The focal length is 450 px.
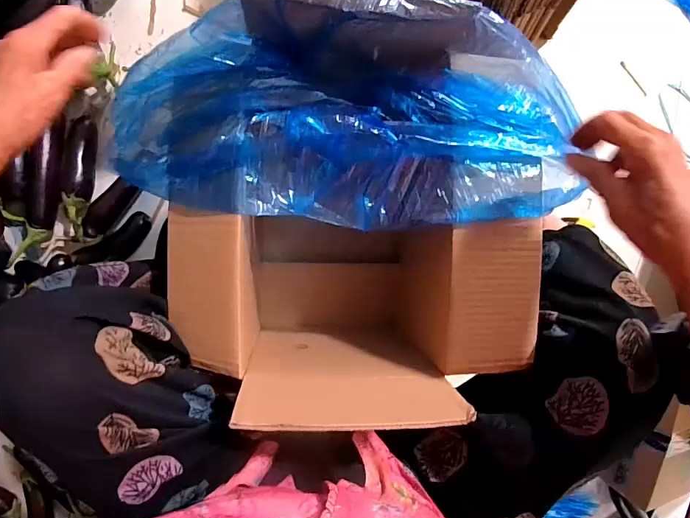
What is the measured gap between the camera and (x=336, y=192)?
0.371 metres

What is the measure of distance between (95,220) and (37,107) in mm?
387

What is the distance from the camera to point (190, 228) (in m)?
0.378

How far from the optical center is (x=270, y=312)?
570 millimetres

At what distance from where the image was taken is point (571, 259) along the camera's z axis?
16.95 inches

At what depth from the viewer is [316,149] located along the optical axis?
14.29 inches

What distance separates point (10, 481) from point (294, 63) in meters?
0.924

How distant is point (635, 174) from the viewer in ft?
0.803

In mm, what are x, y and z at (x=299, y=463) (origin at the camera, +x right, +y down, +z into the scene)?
(-41, 192, 393)

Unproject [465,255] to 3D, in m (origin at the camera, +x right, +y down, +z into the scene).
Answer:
(0.103, -0.002, 0.379)

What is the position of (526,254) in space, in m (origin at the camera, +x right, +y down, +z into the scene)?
(0.160, -0.002, 0.379)

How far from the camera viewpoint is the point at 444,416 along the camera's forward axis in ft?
1.016

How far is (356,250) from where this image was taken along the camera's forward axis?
23.15 inches

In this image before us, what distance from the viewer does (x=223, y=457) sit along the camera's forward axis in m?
0.341
